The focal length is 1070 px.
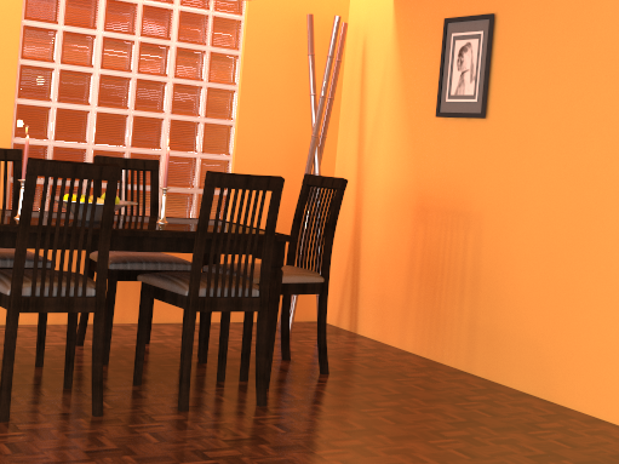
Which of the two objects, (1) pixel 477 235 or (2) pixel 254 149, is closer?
(1) pixel 477 235

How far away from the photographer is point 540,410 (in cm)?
403

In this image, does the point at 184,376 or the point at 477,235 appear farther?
the point at 477,235

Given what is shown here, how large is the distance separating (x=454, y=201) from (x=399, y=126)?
0.61m

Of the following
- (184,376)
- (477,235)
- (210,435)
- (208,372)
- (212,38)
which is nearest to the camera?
(210,435)

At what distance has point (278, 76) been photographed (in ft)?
18.1

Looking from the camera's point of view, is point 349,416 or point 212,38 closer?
point 349,416

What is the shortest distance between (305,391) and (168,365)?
0.63 meters

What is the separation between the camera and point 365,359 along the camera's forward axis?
4801 mm

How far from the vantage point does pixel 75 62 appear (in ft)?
16.5

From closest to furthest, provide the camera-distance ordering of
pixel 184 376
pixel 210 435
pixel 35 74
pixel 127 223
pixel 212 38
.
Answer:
pixel 210 435, pixel 184 376, pixel 127 223, pixel 35 74, pixel 212 38

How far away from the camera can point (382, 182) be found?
5.32 metres

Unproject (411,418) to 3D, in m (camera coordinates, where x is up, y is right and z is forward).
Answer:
(-0.65, 0.36, 3.76)

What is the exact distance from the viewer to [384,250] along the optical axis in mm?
5275

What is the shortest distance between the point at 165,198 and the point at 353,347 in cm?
138

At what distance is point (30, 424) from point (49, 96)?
6.71 feet

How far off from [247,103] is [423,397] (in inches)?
78.8

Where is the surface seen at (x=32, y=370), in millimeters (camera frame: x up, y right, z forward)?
(-506, -1016, 4112)

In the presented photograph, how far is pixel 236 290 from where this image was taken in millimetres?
3733

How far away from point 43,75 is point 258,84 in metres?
1.07

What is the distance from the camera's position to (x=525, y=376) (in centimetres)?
433

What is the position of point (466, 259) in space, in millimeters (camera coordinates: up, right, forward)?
(-123, 692, 4694)

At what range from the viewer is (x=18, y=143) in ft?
16.2
